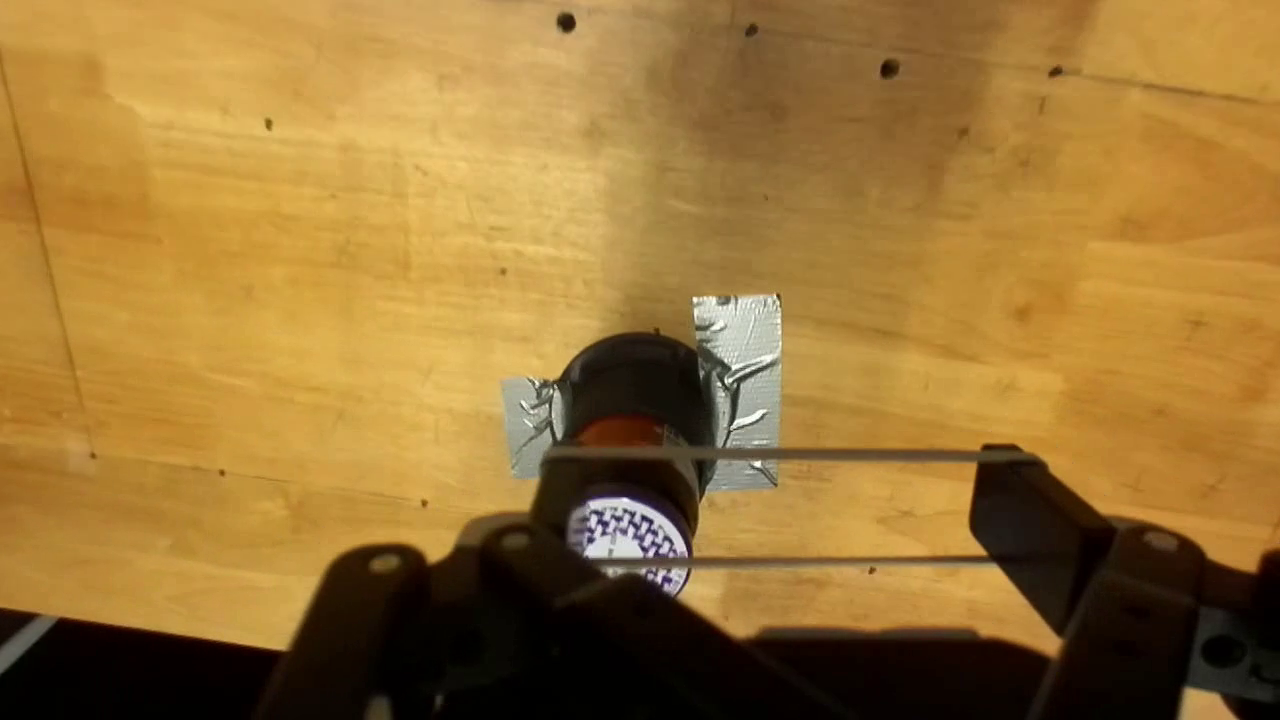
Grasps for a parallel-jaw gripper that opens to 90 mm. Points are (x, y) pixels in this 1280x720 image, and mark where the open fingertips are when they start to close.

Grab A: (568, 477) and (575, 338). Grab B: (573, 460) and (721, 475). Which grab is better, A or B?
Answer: B

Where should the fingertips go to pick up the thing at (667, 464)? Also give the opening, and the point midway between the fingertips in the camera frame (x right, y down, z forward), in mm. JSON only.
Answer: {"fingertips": [[591, 493], [717, 513]], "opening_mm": 59, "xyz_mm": [5, 65, 339]}

